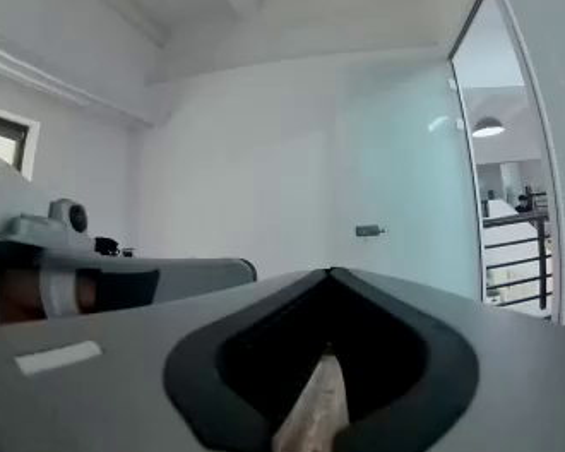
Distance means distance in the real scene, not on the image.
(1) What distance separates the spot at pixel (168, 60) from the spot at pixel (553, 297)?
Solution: around 3.61 m
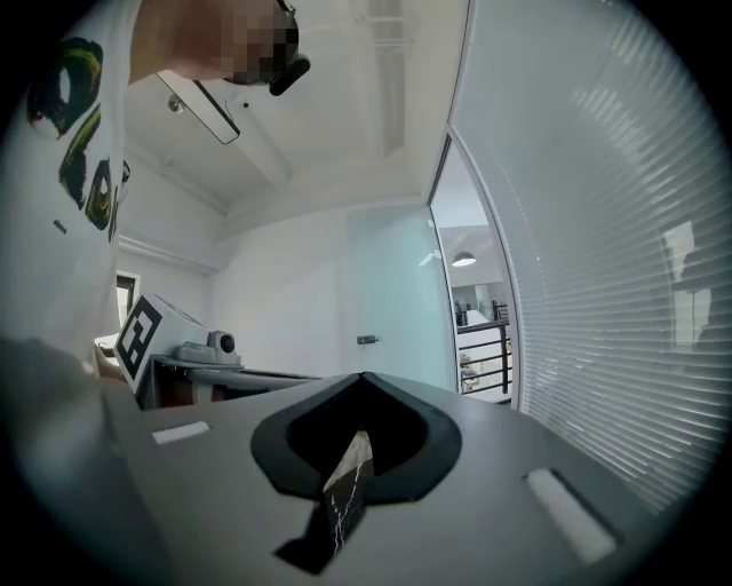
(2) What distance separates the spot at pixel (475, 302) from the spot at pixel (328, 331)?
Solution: around 2.63 m
